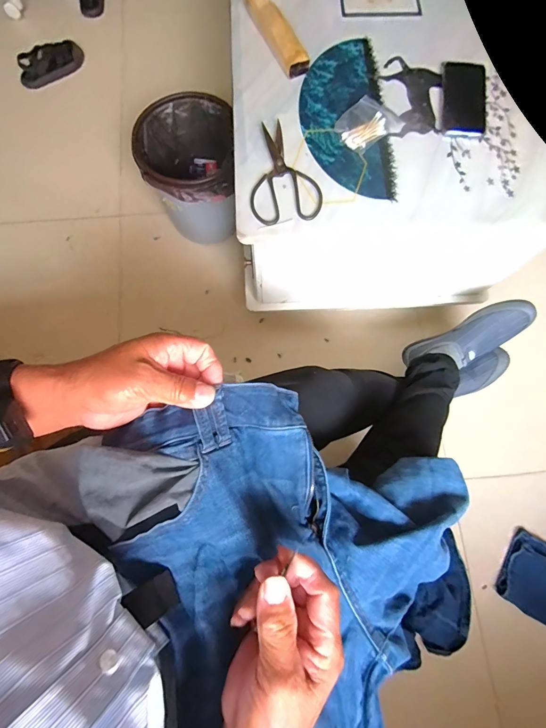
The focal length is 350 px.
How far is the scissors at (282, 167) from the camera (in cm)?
59.0
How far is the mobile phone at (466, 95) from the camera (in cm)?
64.7
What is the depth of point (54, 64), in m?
1.09
